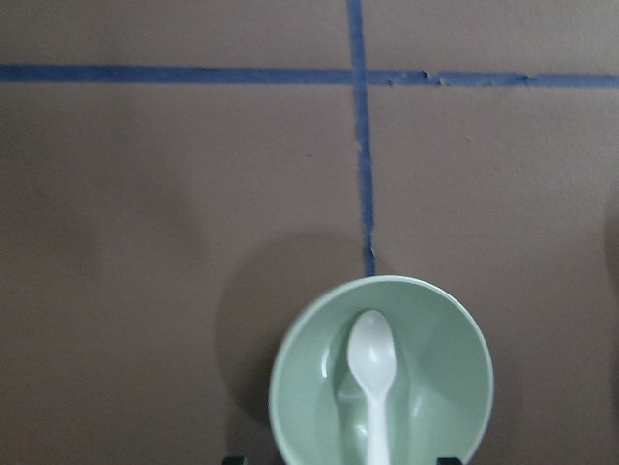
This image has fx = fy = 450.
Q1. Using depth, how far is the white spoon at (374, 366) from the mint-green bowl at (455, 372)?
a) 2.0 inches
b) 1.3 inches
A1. a) 2.0 inches

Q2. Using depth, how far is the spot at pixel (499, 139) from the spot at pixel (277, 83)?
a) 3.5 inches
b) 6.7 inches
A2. b) 6.7 inches

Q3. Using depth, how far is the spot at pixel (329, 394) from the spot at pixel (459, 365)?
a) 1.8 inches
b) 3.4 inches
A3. b) 3.4 inches

